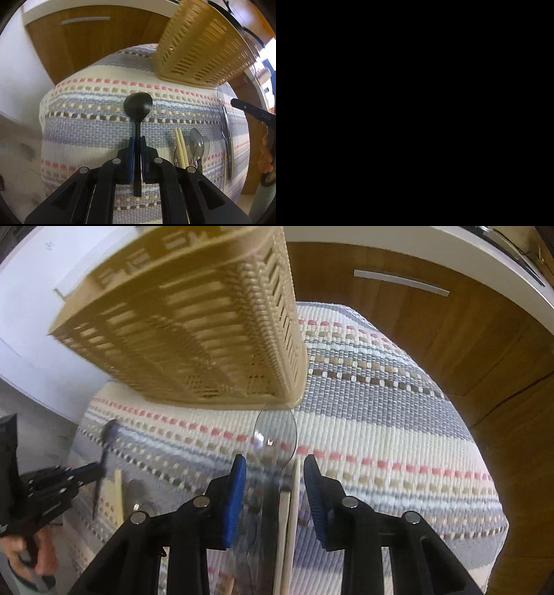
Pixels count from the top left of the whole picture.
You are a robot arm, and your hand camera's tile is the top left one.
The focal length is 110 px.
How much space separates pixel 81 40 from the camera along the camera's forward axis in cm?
24.0

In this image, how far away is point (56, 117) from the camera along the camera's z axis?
114 millimetres

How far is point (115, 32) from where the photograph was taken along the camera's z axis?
0.786ft

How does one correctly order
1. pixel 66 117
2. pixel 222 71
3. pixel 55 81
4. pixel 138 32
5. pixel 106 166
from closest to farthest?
pixel 106 166 < pixel 66 117 < pixel 222 71 < pixel 138 32 < pixel 55 81

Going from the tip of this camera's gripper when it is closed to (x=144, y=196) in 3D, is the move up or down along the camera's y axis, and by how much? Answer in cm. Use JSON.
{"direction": "down", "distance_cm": 7.7}

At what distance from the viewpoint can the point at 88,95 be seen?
13.5cm

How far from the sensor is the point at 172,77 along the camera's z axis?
0.557 ft

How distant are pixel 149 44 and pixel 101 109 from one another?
0.598 feet

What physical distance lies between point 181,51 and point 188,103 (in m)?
0.094

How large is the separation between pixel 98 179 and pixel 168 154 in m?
0.110

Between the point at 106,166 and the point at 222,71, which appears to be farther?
the point at 222,71

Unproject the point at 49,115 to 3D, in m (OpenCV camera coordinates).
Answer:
(-0.126, 0.001, 0.113)

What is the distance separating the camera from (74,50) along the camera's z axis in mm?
269

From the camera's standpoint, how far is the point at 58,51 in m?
0.248

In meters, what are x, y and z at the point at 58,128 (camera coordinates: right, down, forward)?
(-0.105, 0.019, 0.112)

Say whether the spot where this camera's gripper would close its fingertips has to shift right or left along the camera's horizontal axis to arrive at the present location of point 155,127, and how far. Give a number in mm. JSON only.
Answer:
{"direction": "right", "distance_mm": 25}

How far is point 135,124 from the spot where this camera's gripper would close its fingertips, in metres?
0.022

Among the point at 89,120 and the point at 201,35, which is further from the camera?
the point at 89,120

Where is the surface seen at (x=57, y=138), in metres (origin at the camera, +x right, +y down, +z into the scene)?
(-0.105, 0.031, 0.108)

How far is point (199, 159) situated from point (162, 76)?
153mm

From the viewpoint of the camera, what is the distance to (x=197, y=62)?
12.6 cm

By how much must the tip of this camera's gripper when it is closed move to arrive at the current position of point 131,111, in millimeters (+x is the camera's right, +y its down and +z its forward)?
(-9, -39, 7)

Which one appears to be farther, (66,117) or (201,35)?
(66,117)

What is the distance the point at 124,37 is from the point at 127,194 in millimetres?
375

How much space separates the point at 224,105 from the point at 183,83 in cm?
14.2

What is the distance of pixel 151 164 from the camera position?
0.073 meters

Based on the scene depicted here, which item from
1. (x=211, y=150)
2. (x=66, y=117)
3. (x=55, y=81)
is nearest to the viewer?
(x=66, y=117)
